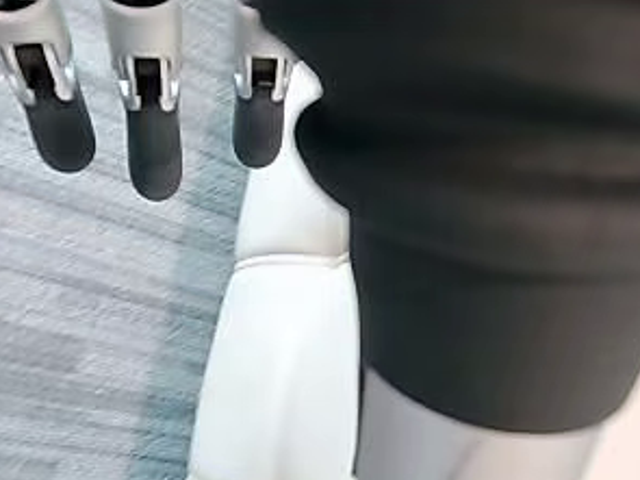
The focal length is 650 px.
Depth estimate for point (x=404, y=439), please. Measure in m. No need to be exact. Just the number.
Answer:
0.07
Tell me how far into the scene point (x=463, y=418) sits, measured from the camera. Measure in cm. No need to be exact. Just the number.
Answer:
6
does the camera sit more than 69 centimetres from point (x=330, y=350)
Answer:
No
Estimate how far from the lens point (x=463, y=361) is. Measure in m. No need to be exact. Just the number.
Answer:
0.06
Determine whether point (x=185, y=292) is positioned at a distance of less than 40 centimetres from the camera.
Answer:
No
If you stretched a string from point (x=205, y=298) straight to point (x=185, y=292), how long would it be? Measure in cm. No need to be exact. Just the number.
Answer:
2
